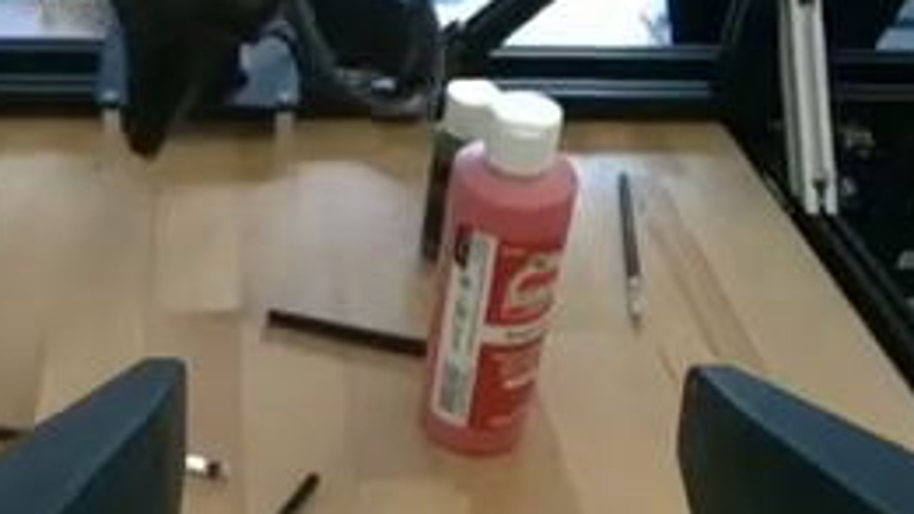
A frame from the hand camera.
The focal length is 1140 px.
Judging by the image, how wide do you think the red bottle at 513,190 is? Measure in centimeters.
4.6 centimetres.
